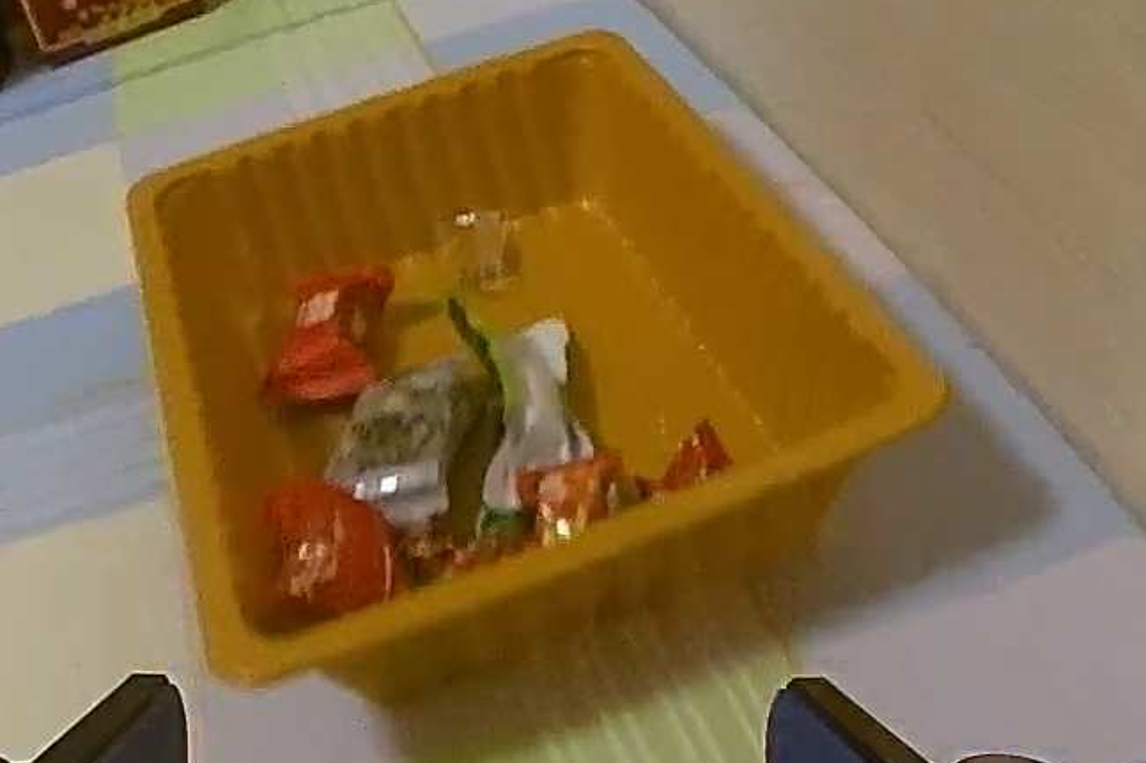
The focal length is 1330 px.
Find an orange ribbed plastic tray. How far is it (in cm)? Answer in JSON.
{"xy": [691, 289], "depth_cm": 48.2}
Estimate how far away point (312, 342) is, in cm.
48.5
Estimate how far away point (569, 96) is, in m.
0.539
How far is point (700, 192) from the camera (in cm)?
46.4
